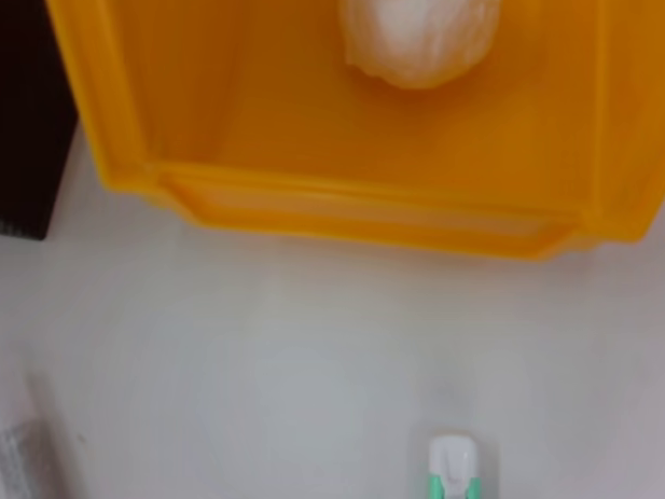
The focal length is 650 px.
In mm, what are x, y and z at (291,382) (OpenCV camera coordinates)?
(-14, 44, 218)

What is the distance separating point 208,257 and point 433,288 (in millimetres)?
79

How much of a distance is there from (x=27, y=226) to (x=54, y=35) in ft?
0.210

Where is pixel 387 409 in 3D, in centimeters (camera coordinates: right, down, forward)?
(1.8, 5.3, 21.4)

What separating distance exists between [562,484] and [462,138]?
4.74 inches

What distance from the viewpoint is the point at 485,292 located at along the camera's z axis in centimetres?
22.3

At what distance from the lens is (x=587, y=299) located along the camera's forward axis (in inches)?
8.71

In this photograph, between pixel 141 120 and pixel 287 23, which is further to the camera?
pixel 287 23

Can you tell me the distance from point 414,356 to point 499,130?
3.41 inches

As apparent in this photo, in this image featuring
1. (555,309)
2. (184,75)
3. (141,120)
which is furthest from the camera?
(555,309)

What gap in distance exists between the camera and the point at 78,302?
0.747 feet

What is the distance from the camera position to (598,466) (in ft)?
0.681

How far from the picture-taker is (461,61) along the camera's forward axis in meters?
0.215

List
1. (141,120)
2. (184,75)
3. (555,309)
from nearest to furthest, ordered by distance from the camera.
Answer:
(141,120)
(184,75)
(555,309)

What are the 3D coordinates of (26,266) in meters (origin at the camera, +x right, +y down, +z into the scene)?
(-0.107, 0.006, 0.232)

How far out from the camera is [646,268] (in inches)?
8.78

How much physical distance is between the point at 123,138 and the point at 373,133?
99 mm

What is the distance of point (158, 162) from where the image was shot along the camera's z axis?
0.174 meters

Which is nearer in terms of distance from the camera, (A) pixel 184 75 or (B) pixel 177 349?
(A) pixel 184 75

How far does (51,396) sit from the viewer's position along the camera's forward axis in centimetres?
22.0

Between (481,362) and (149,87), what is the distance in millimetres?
134

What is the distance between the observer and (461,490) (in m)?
0.197
